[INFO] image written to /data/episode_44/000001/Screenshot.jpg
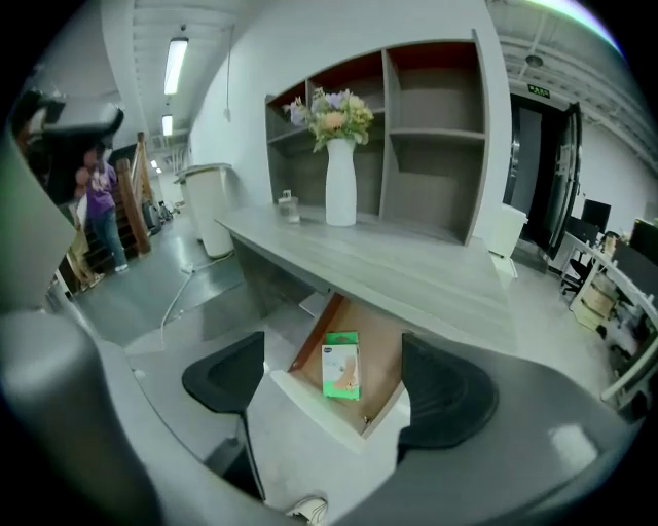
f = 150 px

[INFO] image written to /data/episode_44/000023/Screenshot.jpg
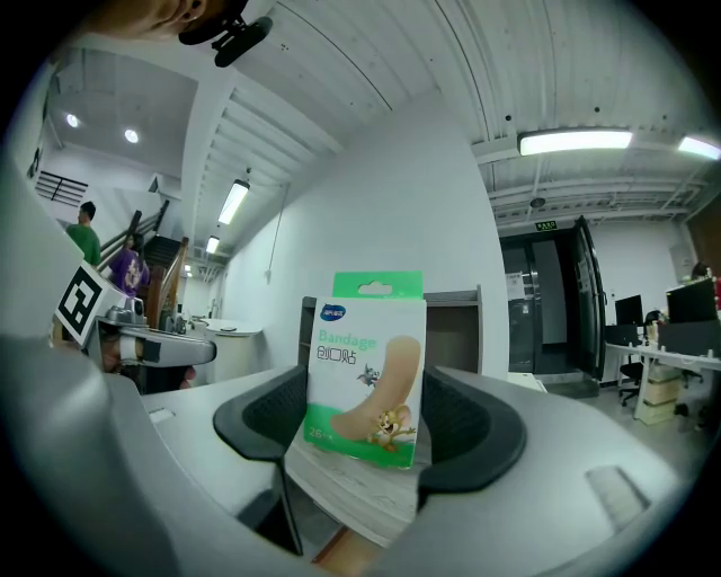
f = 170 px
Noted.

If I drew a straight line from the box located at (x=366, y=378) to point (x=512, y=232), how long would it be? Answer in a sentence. The distance separating the box located at (x=366, y=378) and point (x=512, y=232) is roughly 339.7 cm.
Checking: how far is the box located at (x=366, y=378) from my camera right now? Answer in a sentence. The camera is separated from the box located at (x=366, y=378) by 8.6 cm.
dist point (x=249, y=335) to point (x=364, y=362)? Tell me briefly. The distance separating point (x=249, y=335) and point (x=364, y=362) is roughly 144.6 cm.
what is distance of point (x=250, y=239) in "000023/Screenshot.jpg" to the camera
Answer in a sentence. Along the camera's viewing axis, point (x=250, y=239) in "000023/Screenshot.jpg" is 260.6 cm out.
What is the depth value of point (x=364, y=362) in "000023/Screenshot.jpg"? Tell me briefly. Measured from the camera, point (x=364, y=362) in "000023/Screenshot.jpg" is 8.8 cm away.
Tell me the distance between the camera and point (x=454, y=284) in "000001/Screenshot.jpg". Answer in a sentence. The camera sees point (x=454, y=284) in "000001/Screenshot.jpg" at a depth of 21.4 cm.
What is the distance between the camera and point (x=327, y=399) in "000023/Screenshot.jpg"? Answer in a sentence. Looking through the camera, point (x=327, y=399) in "000023/Screenshot.jpg" is about 8.7 cm away.
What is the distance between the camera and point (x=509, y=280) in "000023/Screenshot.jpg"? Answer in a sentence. The distance between the lens and point (x=509, y=280) in "000023/Screenshot.jpg" is 231.8 cm.
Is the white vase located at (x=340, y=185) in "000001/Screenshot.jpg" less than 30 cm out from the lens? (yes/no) No
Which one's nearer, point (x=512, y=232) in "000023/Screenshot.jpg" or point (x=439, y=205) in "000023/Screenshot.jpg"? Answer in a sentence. From the camera's viewpoint, the closer of point (x=512, y=232) in "000023/Screenshot.jpg" and point (x=439, y=205) in "000023/Screenshot.jpg" is point (x=439, y=205) in "000023/Screenshot.jpg".
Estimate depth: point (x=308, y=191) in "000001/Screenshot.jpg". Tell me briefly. Point (x=308, y=191) in "000001/Screenshot.jpg" sits 74.7 cm from the camera.
